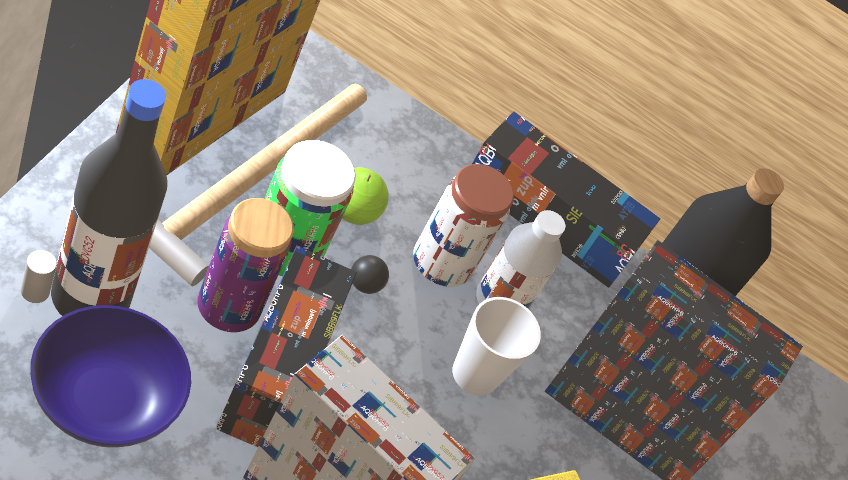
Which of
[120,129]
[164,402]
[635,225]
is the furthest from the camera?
[635,225]

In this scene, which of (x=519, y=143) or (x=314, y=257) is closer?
(x=314, y=257)

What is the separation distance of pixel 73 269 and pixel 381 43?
934 millimetres

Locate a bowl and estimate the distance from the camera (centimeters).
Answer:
[110,376], 145.3 centimeters

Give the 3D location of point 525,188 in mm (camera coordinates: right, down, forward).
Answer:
(109, -55, 1693)

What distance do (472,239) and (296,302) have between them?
0.21 metres

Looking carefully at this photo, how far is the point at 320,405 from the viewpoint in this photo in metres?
1.26

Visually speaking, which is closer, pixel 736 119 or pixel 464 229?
pixel 464 229

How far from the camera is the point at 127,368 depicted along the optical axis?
1463 millimetres

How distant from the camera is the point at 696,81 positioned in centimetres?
203.8

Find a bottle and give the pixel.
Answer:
(114, 210)

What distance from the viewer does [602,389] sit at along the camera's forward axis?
155.6cm

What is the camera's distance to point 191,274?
1.53 meters

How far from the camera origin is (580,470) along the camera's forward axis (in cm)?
156.4

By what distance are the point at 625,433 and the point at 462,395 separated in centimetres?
16.8

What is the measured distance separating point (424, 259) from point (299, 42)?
26.5cm

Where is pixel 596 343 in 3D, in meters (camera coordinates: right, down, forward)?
(0.167, 0.100, 1.521)

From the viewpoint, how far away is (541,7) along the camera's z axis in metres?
2.08

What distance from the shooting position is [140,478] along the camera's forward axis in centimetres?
140.8
